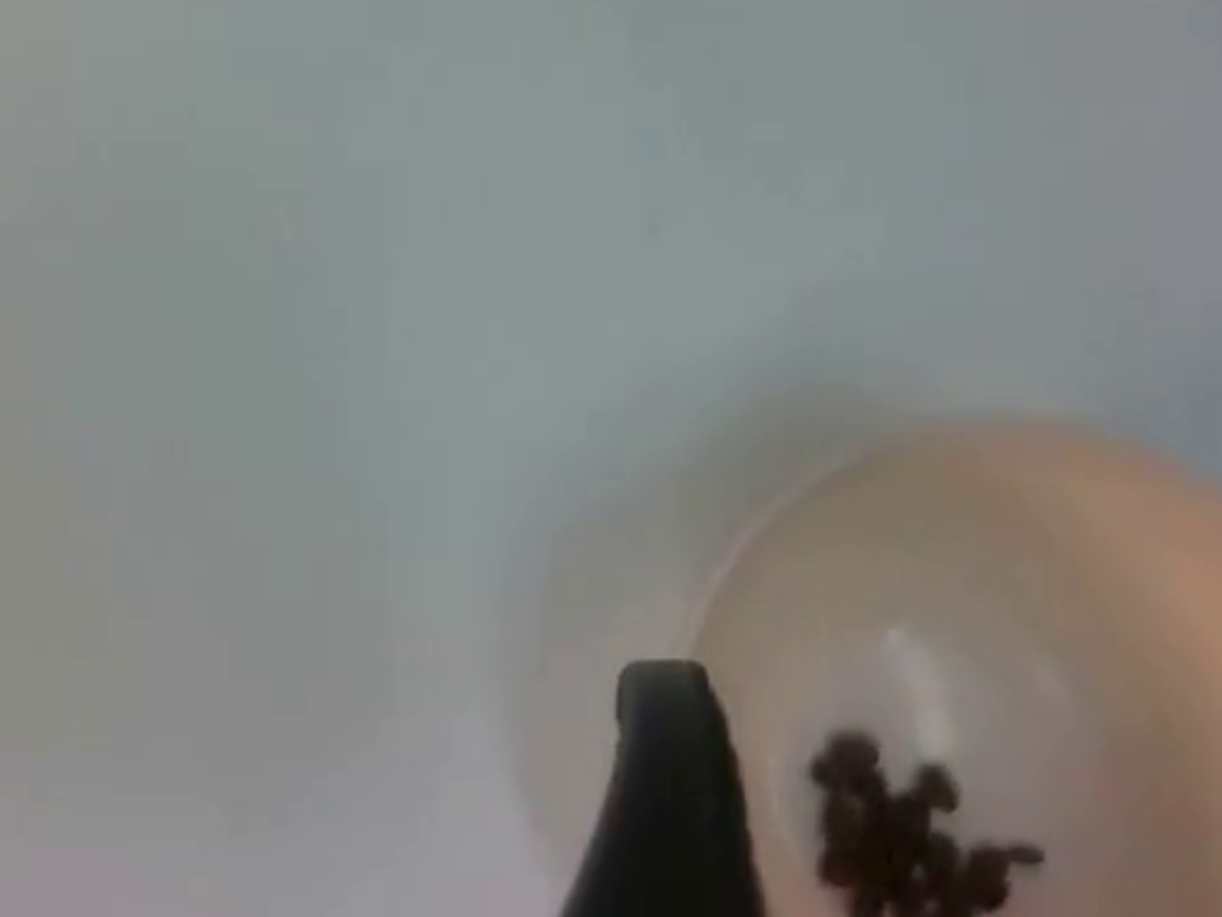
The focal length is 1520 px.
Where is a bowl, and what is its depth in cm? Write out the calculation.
Pixel: (1017, 600)
Endpoints: (977, 428), (977, 838)
Size in the image = 838 - 428 = 410 px
Physical size: about 10.0 cm
Depth = focal length * physical size / size in the image = 1520 * 10.0 / 410 = 37.1 cm
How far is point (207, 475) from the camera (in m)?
0.380
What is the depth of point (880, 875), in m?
0.361
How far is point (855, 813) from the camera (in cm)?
36.4
